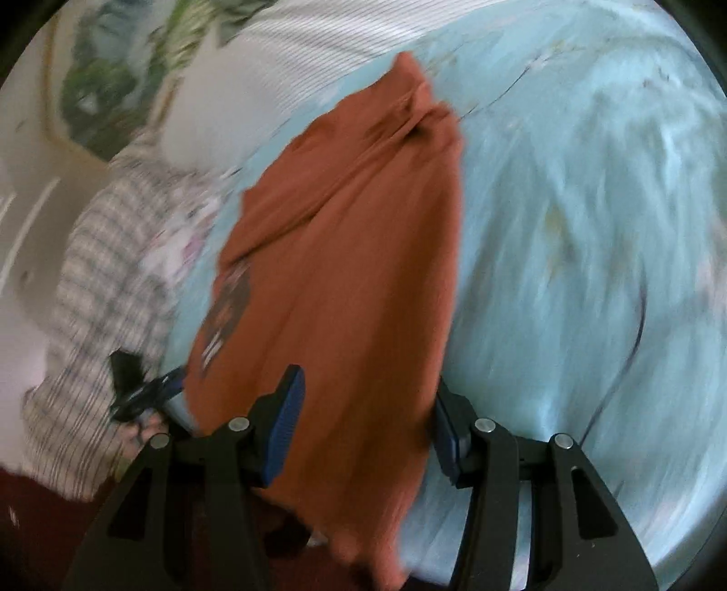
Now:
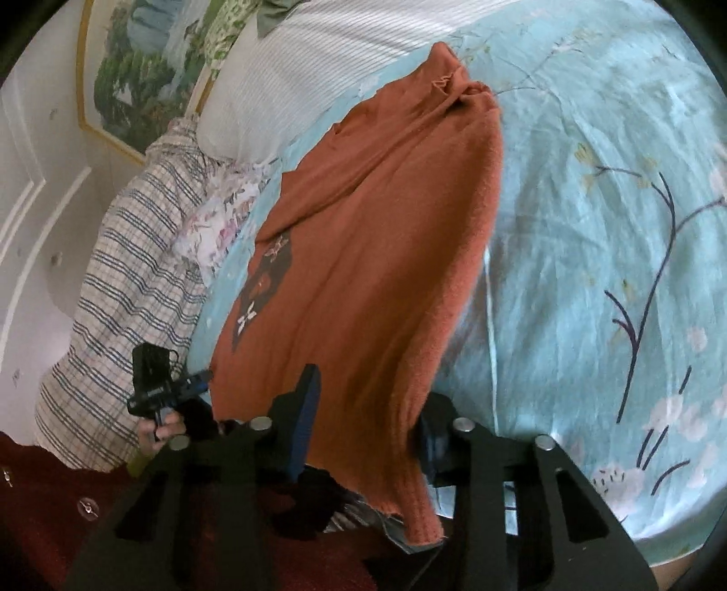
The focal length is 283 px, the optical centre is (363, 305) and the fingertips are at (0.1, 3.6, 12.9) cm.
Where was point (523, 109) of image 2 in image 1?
[489, 144]
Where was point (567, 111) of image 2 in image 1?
[539, 155]
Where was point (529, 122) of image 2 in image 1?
[495, 165]
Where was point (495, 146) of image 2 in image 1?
[452, 197]
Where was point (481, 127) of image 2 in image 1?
[440, 168]
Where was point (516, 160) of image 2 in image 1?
[476, 219]
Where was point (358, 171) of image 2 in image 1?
[316, 197]
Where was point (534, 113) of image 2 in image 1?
[501, 153]
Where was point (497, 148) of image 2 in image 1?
[455, 201]
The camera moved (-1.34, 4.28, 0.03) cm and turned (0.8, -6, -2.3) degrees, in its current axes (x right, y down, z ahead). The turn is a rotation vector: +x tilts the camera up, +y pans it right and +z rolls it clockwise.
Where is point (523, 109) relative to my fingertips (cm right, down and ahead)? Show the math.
In image 1: (489, 144)
Lens distortion: too large to triangulate
Estimated depth ≈ 14.3 cm
Right of the camera ≈ 11.6 cm
Down from the camera ≈ -14.3 cm
Offset = (right, down, depth) - fingertips = (11.6, -14.3, 14.3) - (0.1, 3.6, 12.9) = (11.5, -17.9, 1.4) cm
Between the fingers? no
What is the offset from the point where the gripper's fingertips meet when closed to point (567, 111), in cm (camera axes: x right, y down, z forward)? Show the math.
In image 1: (539, 155)
Lens distortion: too large to triangulate
Estimated depth ≈ 10.9 cm
Right of the camera ≈ 12.8 cm
Down from the camera ≈ -12.2 cm
Offset = (right, down, depth) - fingertips = (12.8, -12.2, 10.9) - (0.1, 3.6, 12.9) = (12.7, -15.8, -2.0) cm
Between the fingers? no
